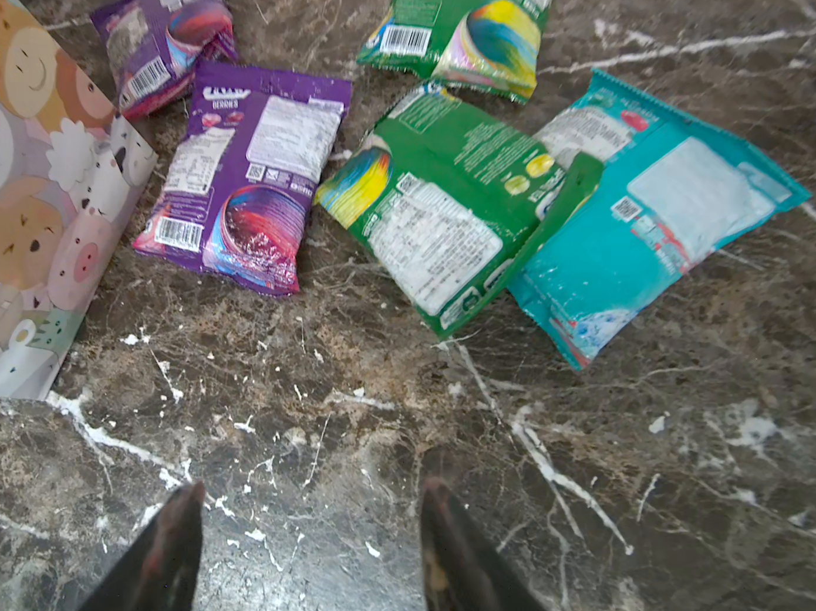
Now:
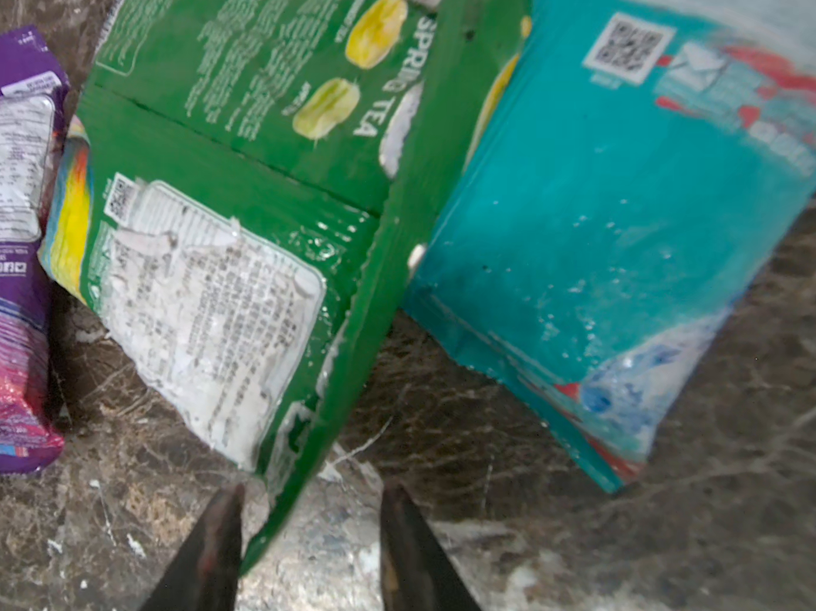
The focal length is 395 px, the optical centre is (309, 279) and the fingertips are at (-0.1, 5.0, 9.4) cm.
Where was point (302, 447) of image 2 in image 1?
[468, 305]
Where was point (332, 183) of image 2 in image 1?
[515, 212]
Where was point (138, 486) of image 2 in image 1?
[328, 326]
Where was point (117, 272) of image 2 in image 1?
[396, 212]
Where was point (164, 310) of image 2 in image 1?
[418, 235]
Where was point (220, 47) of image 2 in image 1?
[475, 143]
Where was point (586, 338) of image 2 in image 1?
[584, 303]
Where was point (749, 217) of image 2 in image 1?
[651, 281]
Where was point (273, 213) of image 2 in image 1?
[488, 213]
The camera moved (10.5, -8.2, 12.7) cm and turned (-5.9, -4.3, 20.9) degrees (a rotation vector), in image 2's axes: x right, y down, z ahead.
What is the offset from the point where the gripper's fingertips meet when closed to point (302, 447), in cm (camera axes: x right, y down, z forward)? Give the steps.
Same point in image 1: (468, 305)
Lens distortion: small
Without the rotation = (468, 305) rotated by (5.9, 4.3, -20.9) degrees = (495, 199)
Parallax in y = 199 - 447 = -248 px
Pixels from centre = 199 - 279 = -80 px
Depth = (focal length * move down - pixels from centre * move ahead) / parallax = (395 * (-8.2) - (-80) * 12.7) / (-248) = (-3239 - (-1016)) / (-248) = -2223 / (-248) = 9.0 cm
Right of the camera: about -0.2 cm
Down from the camera: about 3.6 cm
From the fingertips = (right, down, depth) - fingertips = (-0.2, 3.6, 9.0) - (-0.1, 5.0, 9.4) = (-0.1, -1.4, -0.4) cm
Between the fingers? maybe
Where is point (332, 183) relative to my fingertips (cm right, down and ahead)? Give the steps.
Same point in image 1: (515, 212)
Lens distortion: small
Without the rotation = (515, 212) rotated by (5.9, 4.3, -20.9) degrees = (513, 86)
Parallax in x = 513 - 332 = 181 px
Pixels from centre = 513 - 309 = 204 px
Depth = (focal length * move right - pixels from centre * move ahead) / parallax = (395 * 10.5 - 204 * 12.7) / 181 = (4147.5 - 2590.8) / 181 = 1556.7 / 181 = 8.6 cm
Right of the camera = (x - centre x) * depth / focal length = (332 - 309) * 8.6 / 395 = 0.5 cm
Down from the camera = (y - centre y) * depth / focal length = (183 - 279) * 8.6 / 395 = -2.1 cm
From the fingertips = (right, down, depth) - fingertips = (0.5, -2.1, 8.6) - (-0.1, 5.0, 9.4) = (0.6, -7.1, -0.8) cm
Between the fingers? no
